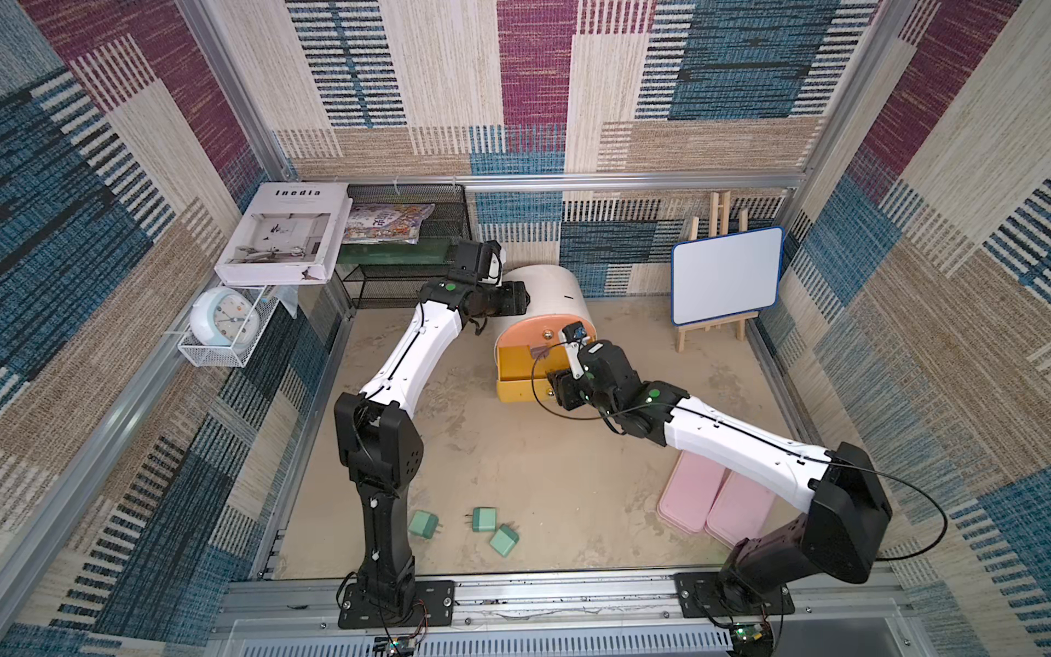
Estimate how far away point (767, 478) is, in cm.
48.0
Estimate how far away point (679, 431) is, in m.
0.547
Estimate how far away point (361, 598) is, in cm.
68.5
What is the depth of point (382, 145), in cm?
89.8
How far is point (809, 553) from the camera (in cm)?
47.1
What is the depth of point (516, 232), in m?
1.097
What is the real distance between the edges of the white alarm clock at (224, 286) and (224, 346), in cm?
9.7
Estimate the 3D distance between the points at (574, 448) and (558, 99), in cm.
73.9
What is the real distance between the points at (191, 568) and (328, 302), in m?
0.693
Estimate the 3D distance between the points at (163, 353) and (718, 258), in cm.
110.3
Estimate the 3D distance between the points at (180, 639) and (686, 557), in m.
0.873
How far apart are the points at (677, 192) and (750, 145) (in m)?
0.174
